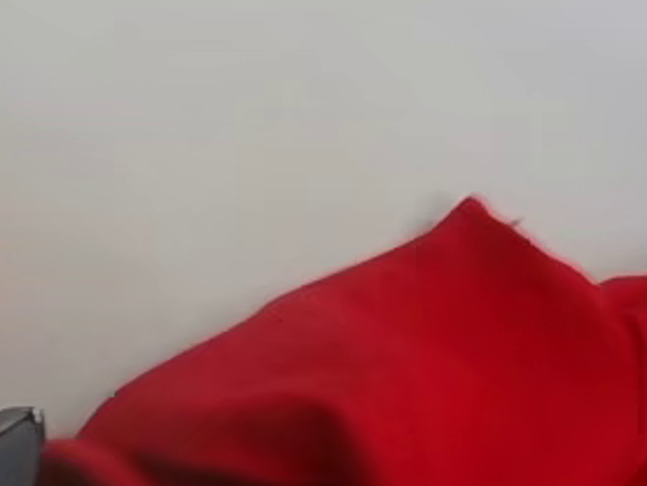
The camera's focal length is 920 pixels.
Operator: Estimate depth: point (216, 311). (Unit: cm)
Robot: 16.3 cm
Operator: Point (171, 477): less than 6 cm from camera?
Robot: No
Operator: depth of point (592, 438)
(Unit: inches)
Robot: 6.0 in
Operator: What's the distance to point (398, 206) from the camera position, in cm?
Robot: 20.4 cm
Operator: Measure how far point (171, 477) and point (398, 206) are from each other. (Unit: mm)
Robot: 103 mm
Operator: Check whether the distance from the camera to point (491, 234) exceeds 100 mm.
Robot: Yes
